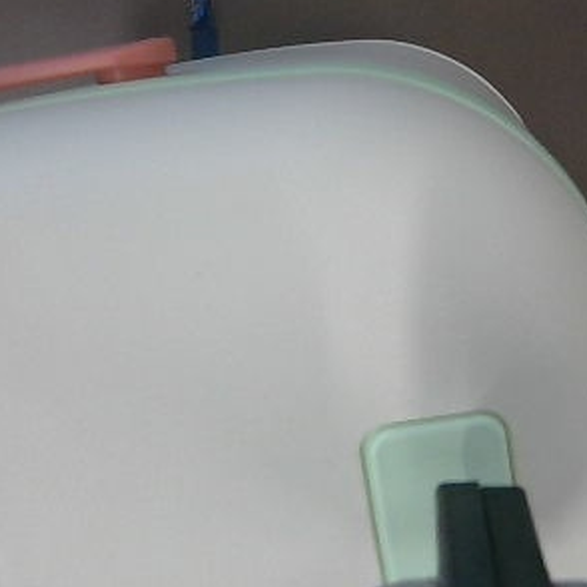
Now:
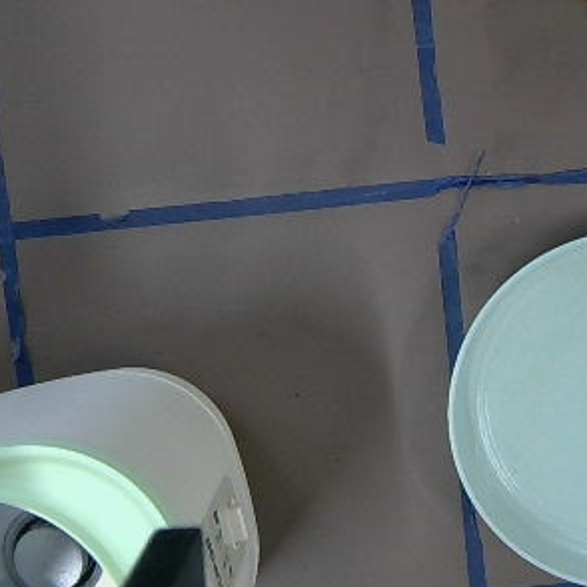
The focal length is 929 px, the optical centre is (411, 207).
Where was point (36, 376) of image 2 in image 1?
[223, 50]
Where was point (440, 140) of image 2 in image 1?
out of view
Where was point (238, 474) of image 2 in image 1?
hidden
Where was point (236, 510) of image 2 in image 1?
hidden
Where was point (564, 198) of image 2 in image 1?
out of view
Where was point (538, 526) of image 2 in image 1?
out of view
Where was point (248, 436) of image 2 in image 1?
hidden
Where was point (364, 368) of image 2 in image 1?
out of view
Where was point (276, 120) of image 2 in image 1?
out of view
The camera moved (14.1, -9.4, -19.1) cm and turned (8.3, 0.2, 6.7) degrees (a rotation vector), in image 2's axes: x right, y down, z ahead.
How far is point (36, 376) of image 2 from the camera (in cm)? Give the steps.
Same point in image 1: (223, 50)
Lens distortion: small
With the camera's turn undone = (223, 50) rotated by (-8.3, -0.2, -6.7) degrees = (213, 208)
Shift in x = 213 - 36 = 177 px
Pixels from centre = 213 - 411 = -198 px
Depth = (focal length × move right - pixels from centre × move ahead) / shift = (929 × 14.1 - (-198) × (-19.1)) / 177 = (13098.9 - 3781.8) / 177 = 9317.1 / 177 = 52.6 cm
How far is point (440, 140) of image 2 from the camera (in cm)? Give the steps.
Same point in image 1: out of view, so can't triangulate
Estimated depth ≈ 51.0 cm
